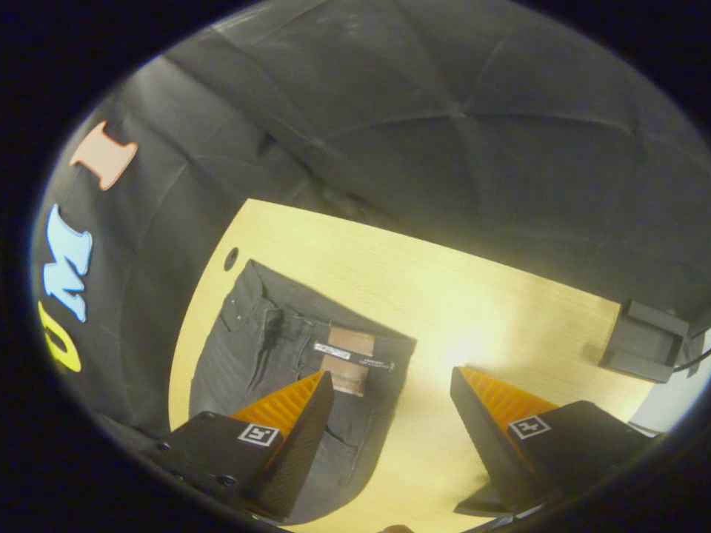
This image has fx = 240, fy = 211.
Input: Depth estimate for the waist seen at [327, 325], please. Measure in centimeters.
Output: 18.9
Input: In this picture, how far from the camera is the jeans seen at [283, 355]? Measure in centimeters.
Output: 21.9
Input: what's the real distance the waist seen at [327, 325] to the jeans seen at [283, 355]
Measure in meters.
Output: 0.076
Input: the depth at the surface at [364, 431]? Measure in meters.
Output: 0.145
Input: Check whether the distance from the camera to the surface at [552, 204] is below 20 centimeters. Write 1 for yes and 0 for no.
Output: 0
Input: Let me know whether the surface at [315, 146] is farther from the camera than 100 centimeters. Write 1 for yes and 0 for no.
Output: 0
